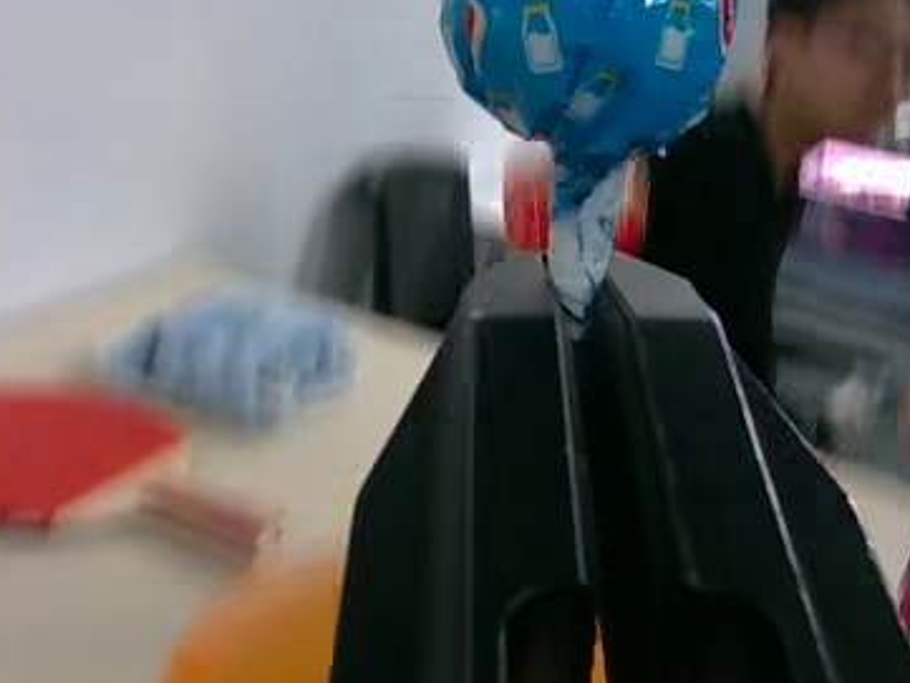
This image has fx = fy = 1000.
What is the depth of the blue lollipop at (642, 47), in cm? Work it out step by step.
Actual size: about 2.4 cm
Edges: (495, 116), (735, 5)
Size in pixels = sqrt((735 - 495)^2 + (116 - 5)^2) = 264 px
Depth = focal length * actual size / size in pixels = 1000 * 2.4 / 264 = 9.1 cm
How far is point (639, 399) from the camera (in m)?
0.07
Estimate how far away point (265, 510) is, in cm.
54.6
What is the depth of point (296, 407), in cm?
68.1
